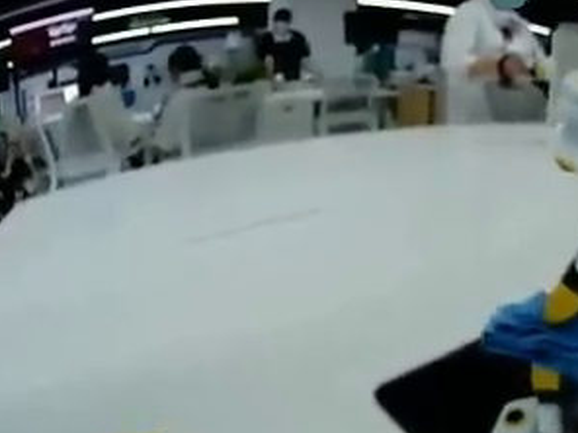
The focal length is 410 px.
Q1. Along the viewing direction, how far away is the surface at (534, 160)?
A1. 90.0cm

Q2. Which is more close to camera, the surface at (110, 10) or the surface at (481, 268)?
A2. the surface at (481, 268)

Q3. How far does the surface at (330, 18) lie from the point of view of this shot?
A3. 453.4cm

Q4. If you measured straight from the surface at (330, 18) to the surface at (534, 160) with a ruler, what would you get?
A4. 425.7cm

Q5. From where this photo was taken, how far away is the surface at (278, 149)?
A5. 115.8cm

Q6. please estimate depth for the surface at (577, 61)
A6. 98.9cm

